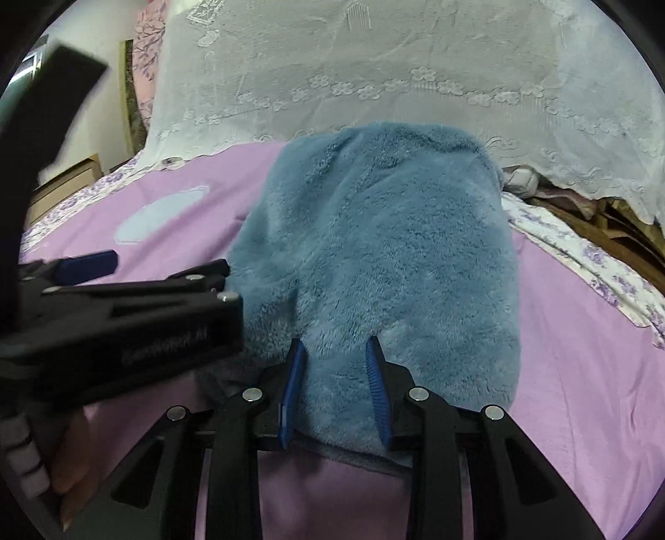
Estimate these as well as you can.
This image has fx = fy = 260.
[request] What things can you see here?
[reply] Fuzzy blue fabric, purple cloth, white embroidered cloth, floral-print fabric, black gripper, part of a hand
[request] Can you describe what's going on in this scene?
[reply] A black gripper with blue-edged jaws is in front of a fuzzy blue piece of fabric resting on a light purple cloth. Behind it hangs a white cloth with embroidered flowers, and part of a hand shows at the lower left.
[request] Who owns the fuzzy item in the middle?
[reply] The photo can't tell me that.
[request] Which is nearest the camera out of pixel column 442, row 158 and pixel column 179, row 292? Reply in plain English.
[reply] Pixel column 179, row 292 is nearer the lens.
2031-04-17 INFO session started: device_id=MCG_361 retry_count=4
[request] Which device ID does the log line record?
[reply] MCG_361
